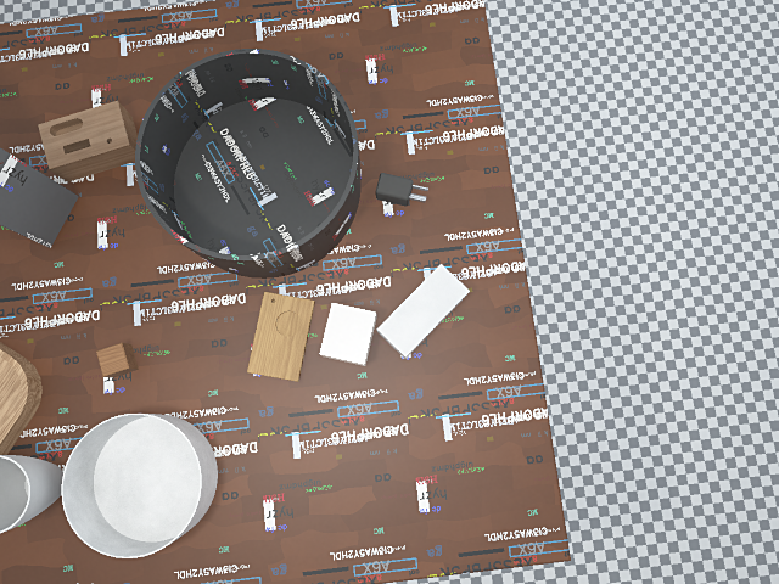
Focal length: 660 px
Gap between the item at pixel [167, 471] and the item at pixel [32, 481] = 1.5 cm
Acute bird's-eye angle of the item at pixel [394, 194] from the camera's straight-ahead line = 74 degrees
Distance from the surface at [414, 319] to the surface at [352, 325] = 6.2 cm
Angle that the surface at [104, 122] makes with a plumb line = 90 degrees
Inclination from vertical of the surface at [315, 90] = 1 degree
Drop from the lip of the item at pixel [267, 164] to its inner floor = 8.9 cm
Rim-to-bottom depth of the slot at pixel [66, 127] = 1.2 cm
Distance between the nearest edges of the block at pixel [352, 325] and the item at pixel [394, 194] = 12.1 cm
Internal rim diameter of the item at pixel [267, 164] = 19.8 cm
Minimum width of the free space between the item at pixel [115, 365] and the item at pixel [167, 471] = 4.6 cm
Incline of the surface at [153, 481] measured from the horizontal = 0 degrees
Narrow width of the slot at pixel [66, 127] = 1.3 cm
